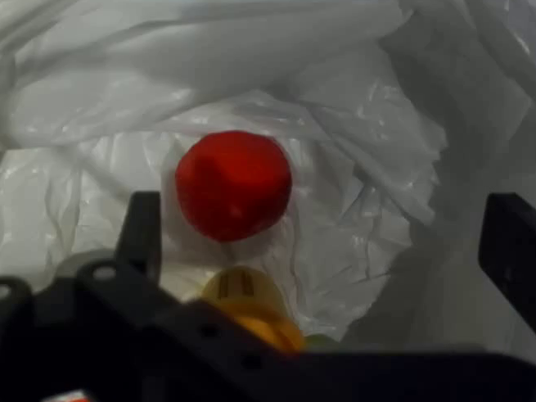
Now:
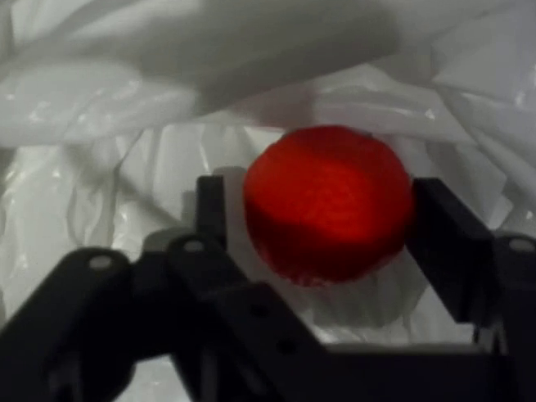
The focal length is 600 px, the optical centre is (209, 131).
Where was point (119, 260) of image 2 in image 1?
on the gripper
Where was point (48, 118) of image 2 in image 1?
[39, 129]
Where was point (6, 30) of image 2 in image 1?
[10, 69]
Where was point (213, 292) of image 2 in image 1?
on the gripper
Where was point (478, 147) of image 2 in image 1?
[335, 144]
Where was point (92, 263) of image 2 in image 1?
on the gripper
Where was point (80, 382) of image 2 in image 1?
on the gripper
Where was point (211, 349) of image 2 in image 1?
on the gripper
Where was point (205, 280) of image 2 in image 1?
on the gripper
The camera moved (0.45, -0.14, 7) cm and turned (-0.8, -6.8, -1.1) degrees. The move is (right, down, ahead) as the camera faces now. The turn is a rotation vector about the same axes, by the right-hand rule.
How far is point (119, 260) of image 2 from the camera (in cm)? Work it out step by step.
In image 1: it moves with the camera, so can't triangulate
Depth by eye: about 11.7 cm
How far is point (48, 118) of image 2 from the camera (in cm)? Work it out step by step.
In image 1: (39, 129)
Lens distortion: small
Corrected for the turn = (39, 129) rotated by (0.8, 6.8, 1.1) degrees = (114, 118)
Shift in x = 114 - 48 = 66 px
Pixels from centre = 114 - 209 = -95 px
Depth = (focal length * move right - pixels from centre * move ahead) / shift = (600 * 0.45 - (-95) * 7) / 66 = (270 - (-665)) / 66 = 935 / 66 = 14.2 cm
